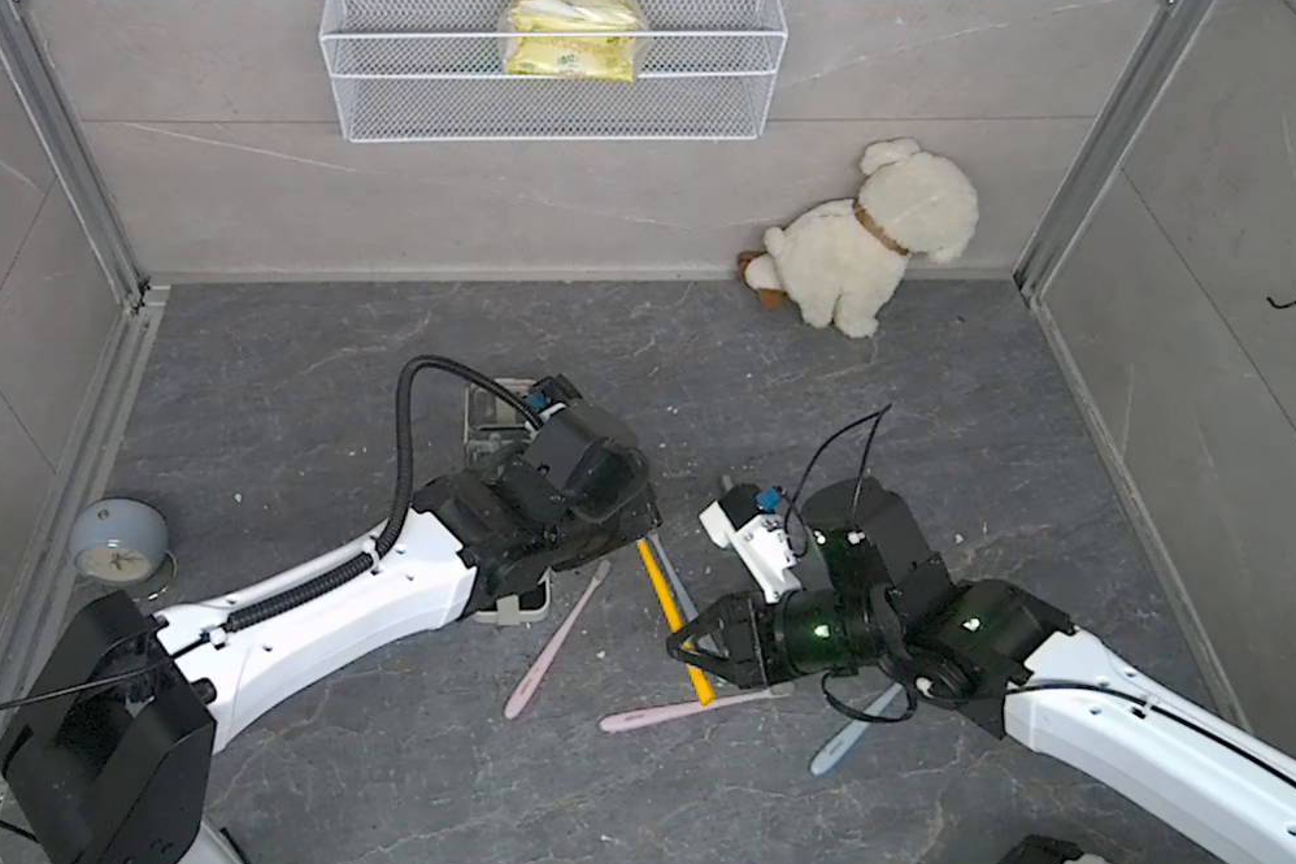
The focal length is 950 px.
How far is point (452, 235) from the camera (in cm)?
123.0
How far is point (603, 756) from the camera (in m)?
0.851
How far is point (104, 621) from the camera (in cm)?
46.0
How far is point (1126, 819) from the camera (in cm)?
82.3
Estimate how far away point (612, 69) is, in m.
0.877
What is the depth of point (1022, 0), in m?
0.976
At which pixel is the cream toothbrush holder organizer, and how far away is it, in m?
(505, 422), 1.080 m
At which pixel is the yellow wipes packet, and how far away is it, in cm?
(581, 30), 89.2 cm
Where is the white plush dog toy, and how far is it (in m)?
(839, 263), 1.115 m
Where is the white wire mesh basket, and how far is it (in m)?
(710, 60), 0.907 m
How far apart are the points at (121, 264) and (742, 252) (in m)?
0.804
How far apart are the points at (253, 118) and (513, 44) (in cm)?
35.4
